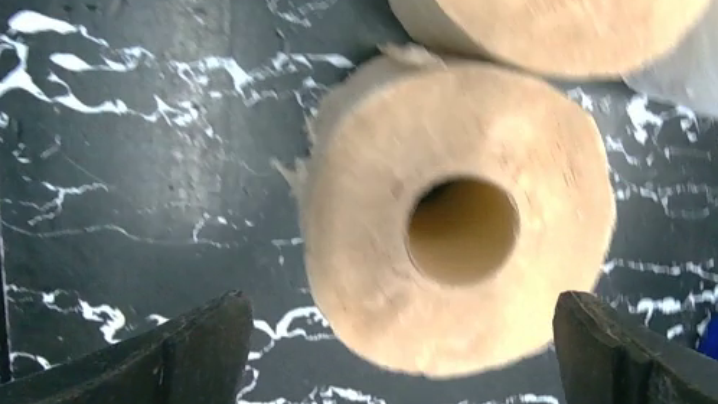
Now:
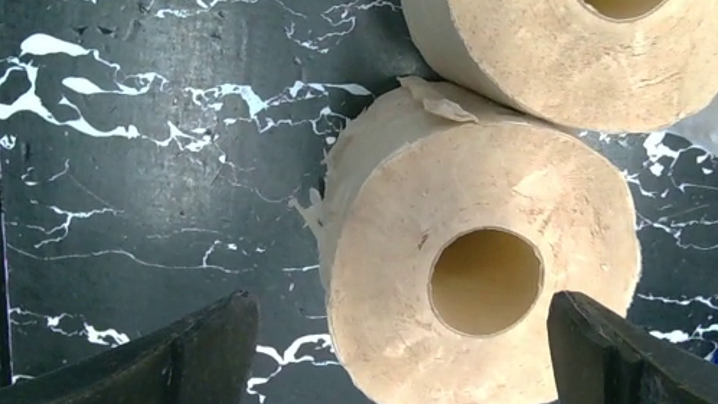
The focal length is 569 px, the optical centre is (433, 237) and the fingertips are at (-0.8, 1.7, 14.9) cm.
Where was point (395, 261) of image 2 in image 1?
[372, 210]
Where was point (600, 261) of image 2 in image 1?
[575, 208]
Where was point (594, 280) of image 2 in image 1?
[570, 228]
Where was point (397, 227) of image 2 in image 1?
[372, 175]
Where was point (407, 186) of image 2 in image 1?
[380, 134]
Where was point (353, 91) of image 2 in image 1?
[336, 62]
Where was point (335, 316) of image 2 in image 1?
[314, 267]
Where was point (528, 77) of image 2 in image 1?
[494, 23]
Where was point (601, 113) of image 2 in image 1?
[568, 57]
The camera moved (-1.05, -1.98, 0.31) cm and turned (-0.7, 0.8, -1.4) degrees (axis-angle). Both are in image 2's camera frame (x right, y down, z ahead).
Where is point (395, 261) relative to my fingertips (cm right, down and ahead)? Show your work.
Match in image 1: (372, 210)
Lens distortion: small
Corrected for the turn = (372, 210) rotated by (0.7, -0.8, 1.4) degrees = (365, 201)
Shift in y = 201 - 261 = -60 px
Pixels from centre = 201 - 237 = -36 px
Depth = (focal length × move down - pixels from centre × move ahead) / shift = (569 × (-1.98) - (-36) × 0.31) / (-60) = (-1126.62 - (-11.16)) / (-60) = -1115.46 / (-60) = 18.6 cm
Right of the camera = (x - centre x) × depth / focal length = (395 - 433) × 18.6 / 569 = -1.2 cm
Down from the camera = (y - centre y) × depth / focal length = (261 - 237) × 18.6 / 569 = 0.8 cm
From the fingertips = (right, down, depth) - fingertips = (-1.2, 0.8, 18.6) - (-0.8, 1.7, 14.9) = (-0.4, -0.9, 3.7) cm
Between the fingers? no
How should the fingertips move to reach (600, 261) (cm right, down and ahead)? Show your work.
Match in image 1: (575, 208)
Lens distortion: small
Corrected for the turn = (575, 208) rotated by (0.7, -0.8, 1.4) degrees = (567, 205)
Shift in y = 205 - 261 = -56 px
Pixels from centre = 205 - 237 = -32 px
Depth = (focal length × move down - pixels from centre × move ahead) / shift = (569 × (-1.98) - (-32) × 0.31) / (-56) = (-1126.62 - (-9.92)) / (-56) = -1116.7 / (-56) = 19.9 cm
Right of the camera = (x - centre x) × depth / focal length = (600 - 433) × 19.9 / 569 = 5.8 cm
Down from the camera = (y - centre y) × depth / focal length = (261 - 237) × 19.9 / 569 = 0.8 cm
From the fingertips = (right, down, depth) - fingertips = (5.8, 0.8, 19.9) - (-0.8, 1.7, 14.9) = (6.6, -0.9, 5.0) cm
Between the fingers? no
